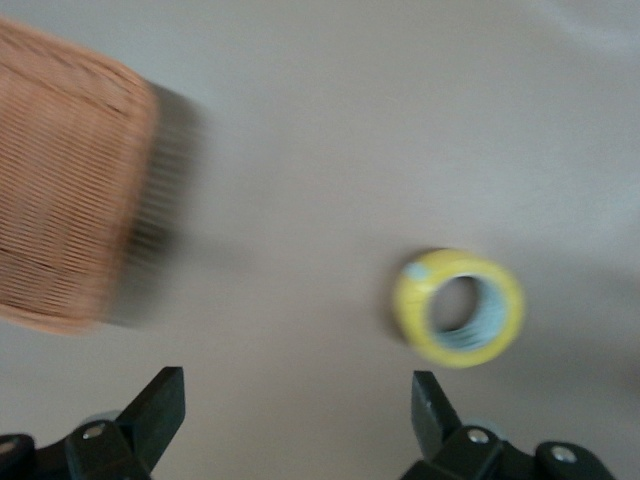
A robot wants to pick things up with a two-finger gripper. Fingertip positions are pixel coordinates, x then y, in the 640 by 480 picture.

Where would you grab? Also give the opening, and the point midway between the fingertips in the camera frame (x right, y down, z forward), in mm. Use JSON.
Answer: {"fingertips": [[472, 288], [499, 259]], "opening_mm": 40, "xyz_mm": [165, 30, 392]}

